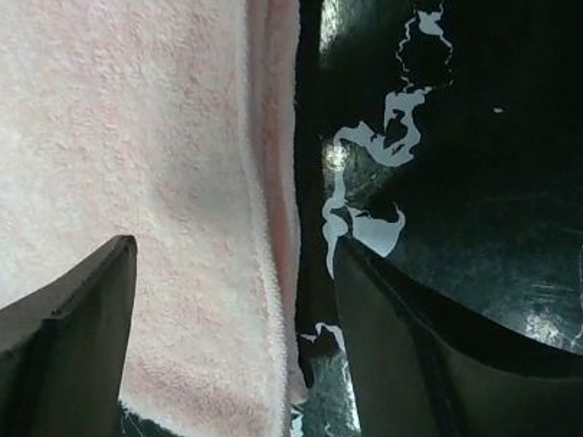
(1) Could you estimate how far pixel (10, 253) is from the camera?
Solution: 22.1 cm
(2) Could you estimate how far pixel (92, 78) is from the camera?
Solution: 15.0 cm
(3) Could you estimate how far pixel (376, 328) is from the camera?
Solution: 10.8 cm
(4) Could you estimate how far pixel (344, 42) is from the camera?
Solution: 13.1 cm
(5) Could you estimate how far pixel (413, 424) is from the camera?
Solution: 8.7 cm
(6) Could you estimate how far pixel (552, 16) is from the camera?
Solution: 11.1 cm
